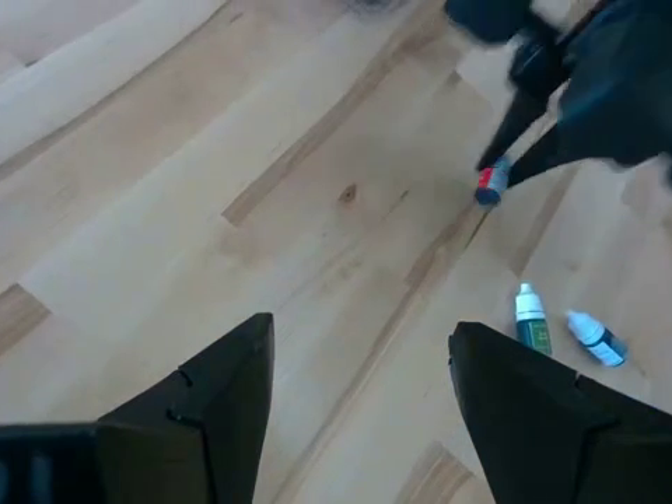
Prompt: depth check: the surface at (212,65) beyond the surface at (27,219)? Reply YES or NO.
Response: YES

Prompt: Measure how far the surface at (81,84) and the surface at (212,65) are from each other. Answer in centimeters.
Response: 7.6

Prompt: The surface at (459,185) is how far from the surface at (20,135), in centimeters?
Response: 26.7

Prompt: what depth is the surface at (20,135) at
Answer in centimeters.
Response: 22.5

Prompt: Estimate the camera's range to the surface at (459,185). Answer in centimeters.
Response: 32.4

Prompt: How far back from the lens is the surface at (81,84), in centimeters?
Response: 24.6

